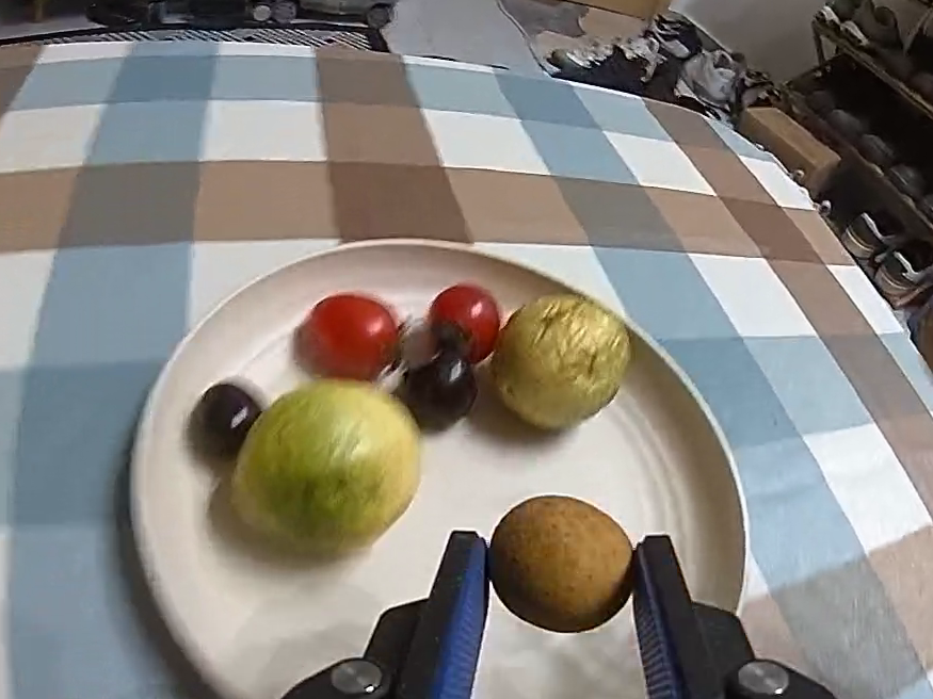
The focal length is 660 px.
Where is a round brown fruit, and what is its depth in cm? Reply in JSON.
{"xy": [562, 573], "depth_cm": 12.4}
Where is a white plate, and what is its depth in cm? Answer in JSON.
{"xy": [684, 458], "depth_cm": 27.9}
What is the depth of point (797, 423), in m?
0.349
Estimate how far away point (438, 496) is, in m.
0.240
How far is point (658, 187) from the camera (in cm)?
46.5
